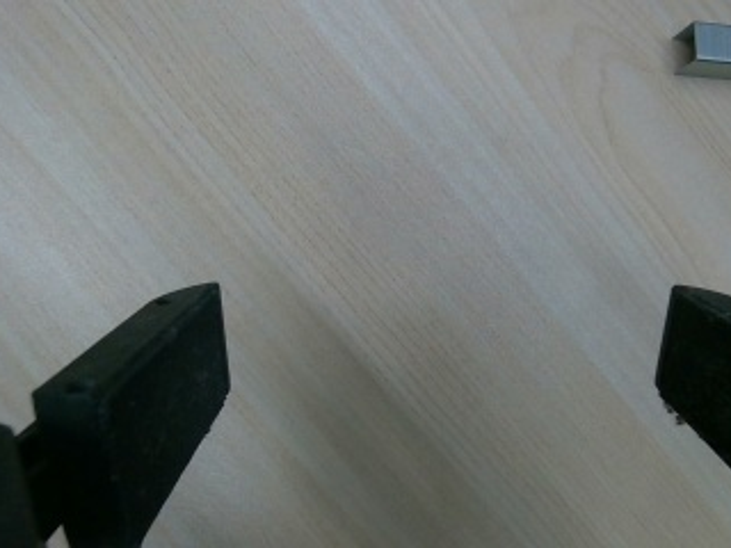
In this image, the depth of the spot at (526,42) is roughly 0.15 meters.
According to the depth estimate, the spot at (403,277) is 0.14 meters from the camera.
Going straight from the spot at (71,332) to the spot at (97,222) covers 0.03 meters.
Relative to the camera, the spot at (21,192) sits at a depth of 0.13 meters.
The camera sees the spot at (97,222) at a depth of 0.13 meters.
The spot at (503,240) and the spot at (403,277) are 0.03 meters apart.
